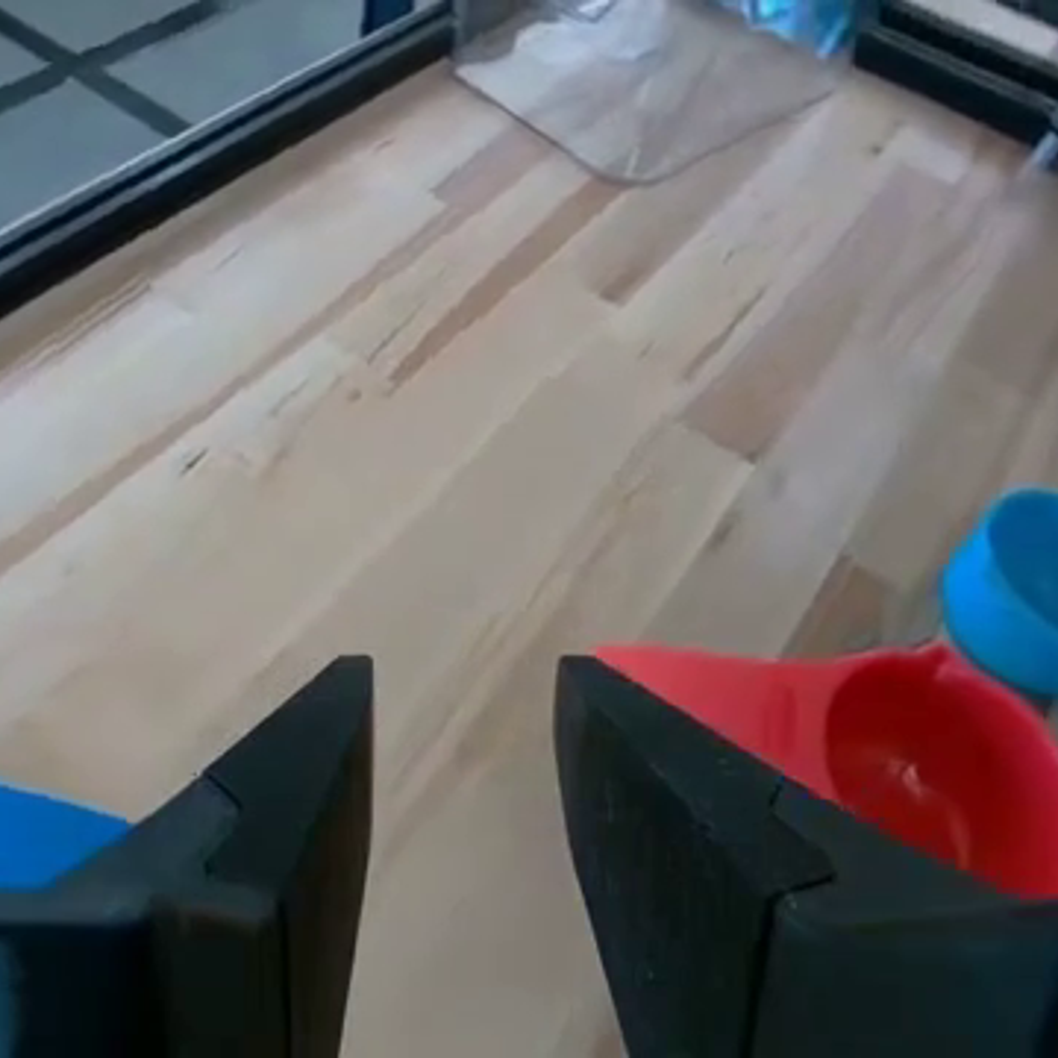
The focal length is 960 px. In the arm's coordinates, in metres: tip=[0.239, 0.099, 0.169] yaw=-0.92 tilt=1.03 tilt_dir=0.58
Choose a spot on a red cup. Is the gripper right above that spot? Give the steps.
Red cup: pixel (891, 730)
Going straight down, the gripper lands at: (347, 1034)
Error right in the image ≈ 0.158 m
Error up in the image ≈ 0.078 m
Image right, in the arm's axes = (cos(yaw), sin(yaw)) = (cos(-0.92), sin(-0.92)) = (0.606, -0.796)
Image up, in the arm's axes = (-sin(yaw), cos(yaw)) = (0.796, 0.606)
Move = error right × image right + error up × image up = 0.158 × (0.606, -0.796) + 0.078 × (0.796, 0.606) = (0.158, -0.079) m
Goal = tip + move = (0.239, 0.099) + (0.158, -0.079) = (0.397, 0.020) m
Distance to move = √(0.158² + (-0.079)²) = 0.177 m
Lined up (within 0.02 m)? 0.177 ≥ 0.02, so no
